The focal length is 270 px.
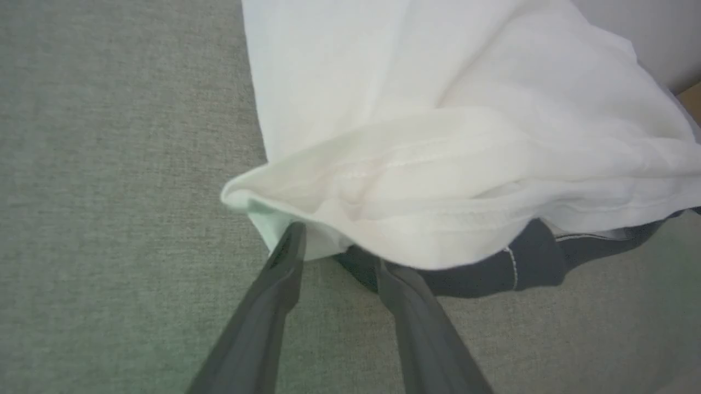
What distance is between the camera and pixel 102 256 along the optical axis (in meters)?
0.096

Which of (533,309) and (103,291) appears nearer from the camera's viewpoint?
(103,291)

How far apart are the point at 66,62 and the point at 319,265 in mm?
153

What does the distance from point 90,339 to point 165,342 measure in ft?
0.077

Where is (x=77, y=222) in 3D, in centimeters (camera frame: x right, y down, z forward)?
(-10.1, 1.2, 9.8)

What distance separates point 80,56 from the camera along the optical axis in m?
0.124

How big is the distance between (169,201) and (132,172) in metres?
0.020

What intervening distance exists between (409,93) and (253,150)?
0.079m

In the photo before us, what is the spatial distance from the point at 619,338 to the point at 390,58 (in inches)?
8.20

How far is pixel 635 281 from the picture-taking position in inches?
6.76

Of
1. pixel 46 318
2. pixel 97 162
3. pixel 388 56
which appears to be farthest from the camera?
pixel 388 56

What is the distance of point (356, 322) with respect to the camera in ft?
0.369

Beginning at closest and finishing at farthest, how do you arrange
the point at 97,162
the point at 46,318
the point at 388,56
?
the point at 46,318
the point at 97,162
the point at 388,56

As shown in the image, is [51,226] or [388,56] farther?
[388,56]

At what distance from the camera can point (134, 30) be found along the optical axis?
13.9 cm

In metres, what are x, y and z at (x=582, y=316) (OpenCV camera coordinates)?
(0.135, 0.072, 0.149)

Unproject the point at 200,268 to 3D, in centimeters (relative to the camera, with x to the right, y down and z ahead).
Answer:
(-5.6, 3.0, 10.4)

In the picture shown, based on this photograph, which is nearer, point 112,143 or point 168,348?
point 168,348

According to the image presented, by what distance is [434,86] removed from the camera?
0.441ft

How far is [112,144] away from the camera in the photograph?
0.112 m

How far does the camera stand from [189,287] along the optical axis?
0.329 ft

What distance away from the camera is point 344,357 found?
0.106 m
